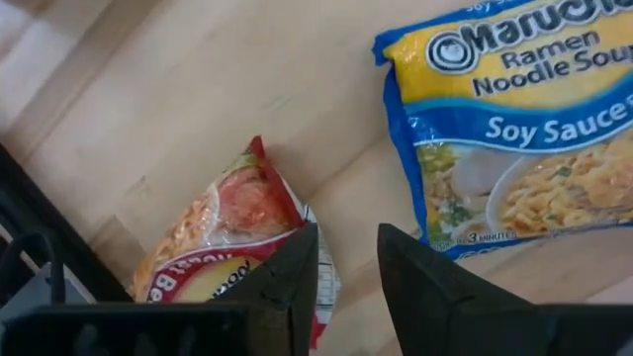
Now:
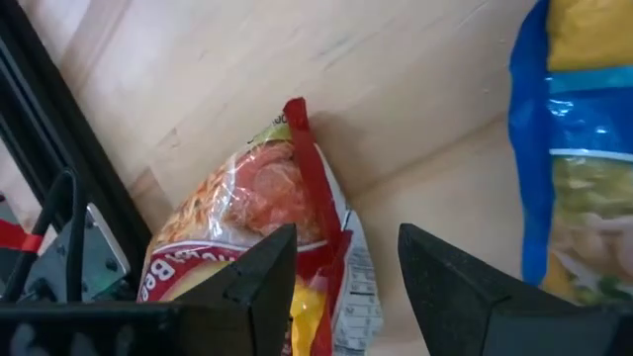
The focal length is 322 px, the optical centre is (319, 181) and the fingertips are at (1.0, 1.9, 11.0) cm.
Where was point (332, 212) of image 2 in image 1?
[294, 210]
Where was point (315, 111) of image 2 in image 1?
[268, 144]
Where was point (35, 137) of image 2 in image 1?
out of view
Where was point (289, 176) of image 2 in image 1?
[260, 190]
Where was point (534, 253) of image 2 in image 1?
[419, 205]
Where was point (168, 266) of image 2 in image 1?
[170, 278]
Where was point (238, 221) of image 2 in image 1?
[228, 227]
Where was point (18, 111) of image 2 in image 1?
out of view
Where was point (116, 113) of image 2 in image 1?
[72, 176]
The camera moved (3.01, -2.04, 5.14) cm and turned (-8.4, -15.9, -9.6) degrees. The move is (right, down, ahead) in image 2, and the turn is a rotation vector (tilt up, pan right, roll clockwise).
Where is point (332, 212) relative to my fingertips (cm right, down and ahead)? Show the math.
In image 1: (294, 210)
Lens distortion: small
Corrected for the turn = (294, 210) rotated by (8.4, 15.9, 9.6) degrees = (383, 166)
Shift in x = 383 − 332 = 51 px
Pixels from centre = 383 − 319 = 64 px
Depth = (focal length × move right − pixels from centre × move ahead) ÷ shift = (322 × 3.01 − 64 × 5.14) ÷ 51 = (969.22 − 328.96) ÷ 51 = 640.26 ÷ 51 = 12.6 cm
Right of the camera = (x − centre x) × depth ÷ focal length = (332 − 319) × 12.6 ÷ 322 = 0.5 cm
Down from the camera = (y − centre y) × depth ÷ focal length = (212 − 181) × 12.6 ÷ 322 = 1.2 cm
From the fingertips = (right, down, depth) − fingertips = (0.5, 1.2, 12.6) − (1.0, 1.9, 11.0) = (-0.5, -0.7, 1.6) cm
Between the fingers? no
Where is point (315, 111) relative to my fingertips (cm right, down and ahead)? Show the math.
In image 1: (268, 144)
Lens distortion: small
Corrected for the turn = (268, 144) rotated by (8.4, 15.9, 9.6) degrees = (369, 94)
Shift in x = 369 − 315 = 54 px
Pixels from centre = 369 − 319 = 50 px
Depth = (focal length × move right − pixels from centre × move ahead) ÷ shift = (322 × 3.01 − 50 × 5.14) ÷ 54 = (969.22 − 257) ÷ 54 = 712.22 ÷ 54 = 13.2 cm
Right of the camera = (x − centre x) × depth ÷ focal length = (315 − 319) × 13.2 ÷ 322 = -0.2 cm
Down from the camera = (y − centre y) × depth ÷ focal length = (111 − 181) × 13.2 ÷ 322 = -2.9 cm
From the fingertips = (right, down, depth) − fingertips = (-0.2, -2.9, 13.2) − (1.0, 1.9, 11.0) = (-1.2, -4.8, 2.2) cm
Between the fingers? no
